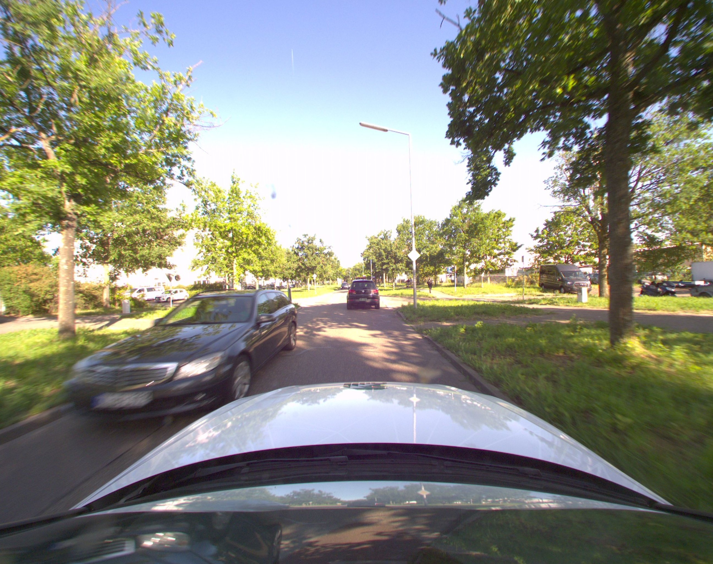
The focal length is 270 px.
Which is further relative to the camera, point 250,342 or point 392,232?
point 392,232

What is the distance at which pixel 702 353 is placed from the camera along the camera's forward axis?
398cm

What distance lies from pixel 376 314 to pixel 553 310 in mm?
6940

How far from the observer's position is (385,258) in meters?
34.5

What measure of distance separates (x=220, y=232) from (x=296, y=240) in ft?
87.6

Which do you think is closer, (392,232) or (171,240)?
(171,240)

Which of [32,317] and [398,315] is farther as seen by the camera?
[32,317]

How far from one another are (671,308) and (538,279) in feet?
80.0

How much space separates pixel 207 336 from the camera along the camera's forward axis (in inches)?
139

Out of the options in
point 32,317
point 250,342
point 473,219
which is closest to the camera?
point 250,342

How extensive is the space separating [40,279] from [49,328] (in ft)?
32.8

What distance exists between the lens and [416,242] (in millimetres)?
50393

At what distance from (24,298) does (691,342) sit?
25.8m

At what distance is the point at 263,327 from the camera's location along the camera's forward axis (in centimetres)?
448

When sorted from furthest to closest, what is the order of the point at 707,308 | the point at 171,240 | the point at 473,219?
the point at 473,219 → the point at 171,240 → the point at 707,308

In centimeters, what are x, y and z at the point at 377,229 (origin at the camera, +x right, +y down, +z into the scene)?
(293, -910, 4858)

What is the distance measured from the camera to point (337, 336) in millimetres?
7529

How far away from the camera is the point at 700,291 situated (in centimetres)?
1329

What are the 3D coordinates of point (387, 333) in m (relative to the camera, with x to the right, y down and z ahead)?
(0.75, 1.54, 7.79)

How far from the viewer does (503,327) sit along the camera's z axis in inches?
265

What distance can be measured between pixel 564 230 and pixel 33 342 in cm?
3932

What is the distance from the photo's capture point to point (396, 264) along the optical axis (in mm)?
35017

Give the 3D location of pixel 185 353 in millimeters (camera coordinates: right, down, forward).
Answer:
(-2321, 954, 3524)
